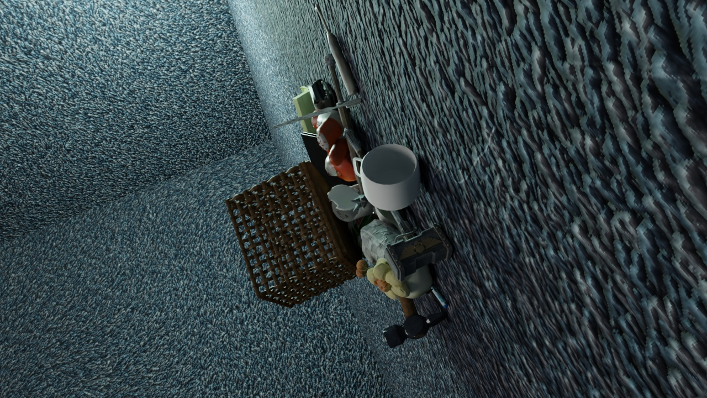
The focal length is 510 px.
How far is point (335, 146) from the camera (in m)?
1.08
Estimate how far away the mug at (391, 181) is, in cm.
81.3
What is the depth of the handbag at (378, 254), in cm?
100.9
